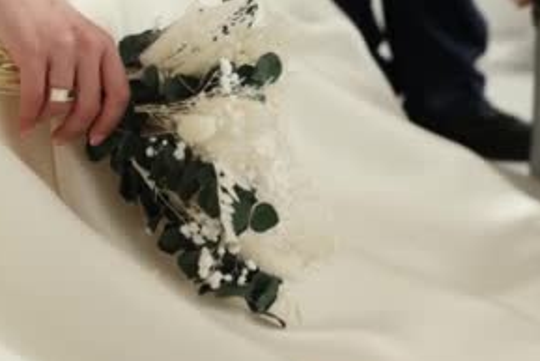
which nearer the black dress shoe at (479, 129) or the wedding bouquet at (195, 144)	The wedding bouquet
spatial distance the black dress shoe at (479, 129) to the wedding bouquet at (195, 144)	132.4 centimeters
